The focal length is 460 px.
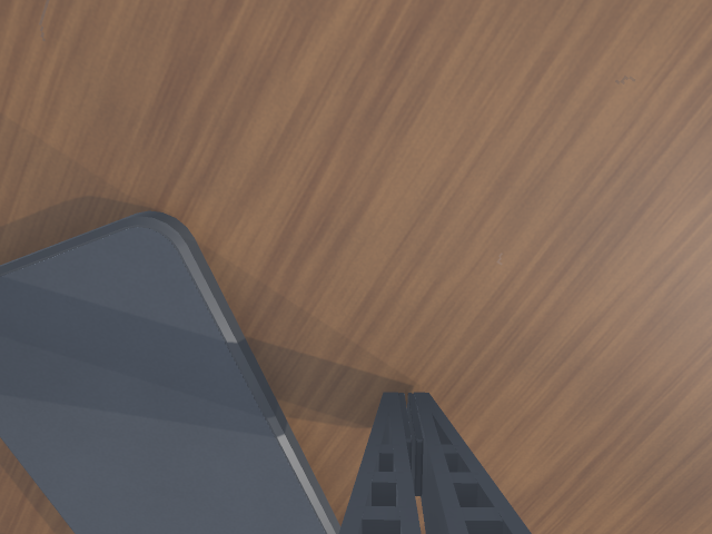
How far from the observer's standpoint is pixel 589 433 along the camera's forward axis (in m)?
0.126

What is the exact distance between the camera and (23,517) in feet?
0.457

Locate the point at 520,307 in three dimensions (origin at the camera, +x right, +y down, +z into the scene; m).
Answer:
(0.040, 0.010, 0.114)

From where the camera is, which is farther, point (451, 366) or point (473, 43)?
point (451, 366)

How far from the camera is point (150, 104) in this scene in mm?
98

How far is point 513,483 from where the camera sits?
0.133 meters

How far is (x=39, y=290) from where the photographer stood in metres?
0.104

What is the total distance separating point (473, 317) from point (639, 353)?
0.144 ft

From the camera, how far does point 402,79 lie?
96 mm

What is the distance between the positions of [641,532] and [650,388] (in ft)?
0.169

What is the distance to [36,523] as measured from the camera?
0.140m

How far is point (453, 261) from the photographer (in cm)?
11.0

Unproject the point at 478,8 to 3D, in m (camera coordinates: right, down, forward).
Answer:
(0.024, -0.051, 0.091)

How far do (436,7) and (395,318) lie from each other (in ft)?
0.225

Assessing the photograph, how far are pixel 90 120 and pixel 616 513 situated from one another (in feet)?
0.569
